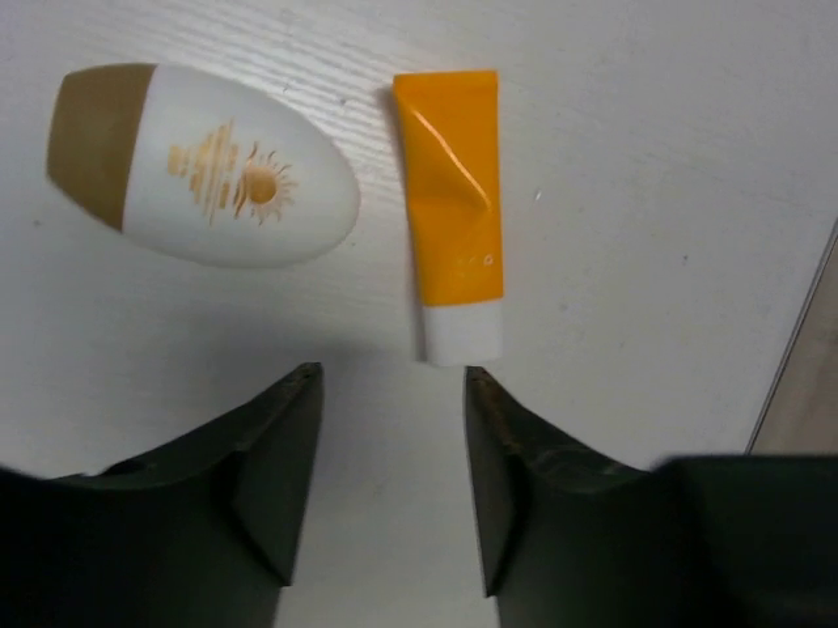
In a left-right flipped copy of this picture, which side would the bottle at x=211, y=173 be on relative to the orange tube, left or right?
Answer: right
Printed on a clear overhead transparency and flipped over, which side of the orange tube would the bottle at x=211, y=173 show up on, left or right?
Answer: right
